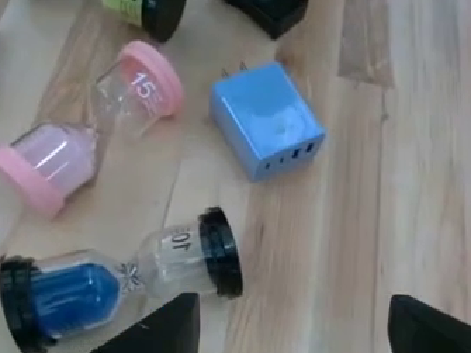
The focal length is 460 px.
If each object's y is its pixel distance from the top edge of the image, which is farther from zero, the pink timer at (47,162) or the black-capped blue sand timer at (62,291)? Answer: The black-capped blue sand timer
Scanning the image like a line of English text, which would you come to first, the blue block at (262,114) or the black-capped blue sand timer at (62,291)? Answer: The black-capped blue sand timer
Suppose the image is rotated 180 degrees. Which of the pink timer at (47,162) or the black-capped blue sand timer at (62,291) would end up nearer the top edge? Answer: The black-capped blue sand timer
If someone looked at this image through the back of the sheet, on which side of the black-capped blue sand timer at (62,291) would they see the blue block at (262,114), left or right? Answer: Left
